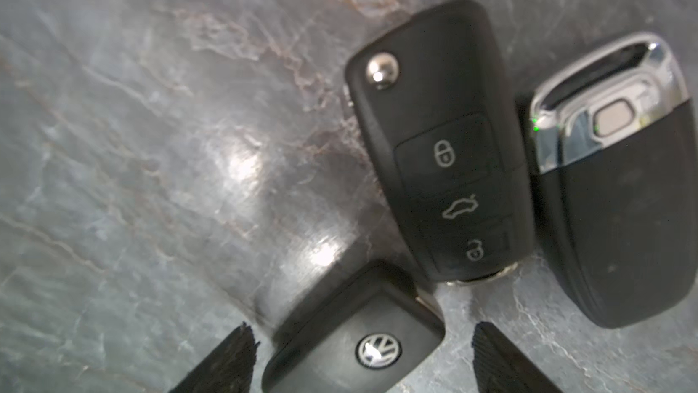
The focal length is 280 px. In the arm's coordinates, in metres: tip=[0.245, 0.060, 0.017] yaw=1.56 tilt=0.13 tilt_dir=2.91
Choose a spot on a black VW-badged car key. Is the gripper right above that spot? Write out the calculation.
Black VW-badged car key: pixel (344, 349)
Going straight down, the gripper lands at: (363, 344)
Offset right in the picture ~ -0.006 m
Offset up in the picture ~ 0.009 m
Picture right, in the arm's axes = (cos(yaw), sin(yaw)) = (cos(1.56), sin(1.56)) = (0.011, 1.000)
Picture up, in the arm's axes = (-sin(yaw), cos(yaw)) = (-1.000, 0.011)
Move = offset right * picture right + offset up * picture up = -0.006 * (0.011, 1.000) + 0.009 * (-1.000, 0.011) = (-0.009, -0.006) m
Target = tip + move = (0.245, 0.060) + (-0.009, -0.006) = (0.236, 0.054) m
Distance to move = sqrt((-0.009)**2 + (-0.006)**2) = 0.011 m
Lined up (within 0.02 m)? 0.011 < 0.02, so yes
